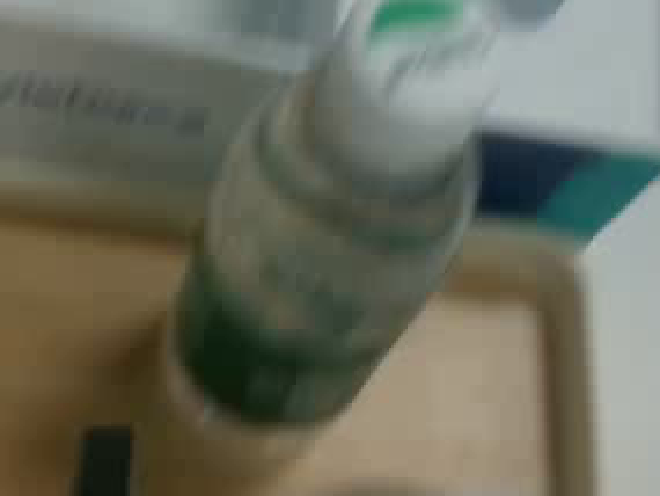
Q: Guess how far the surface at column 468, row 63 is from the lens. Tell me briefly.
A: Estimated at 28.2 centimeters.
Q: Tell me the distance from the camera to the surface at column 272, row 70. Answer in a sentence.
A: The surface at column 272, row 70 sits about 39.1 centimeters away.
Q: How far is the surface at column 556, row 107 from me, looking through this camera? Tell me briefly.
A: Maybe 42.9 centimeters.
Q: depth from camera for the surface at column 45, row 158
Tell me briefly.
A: Roughly 44.5 centimeters.
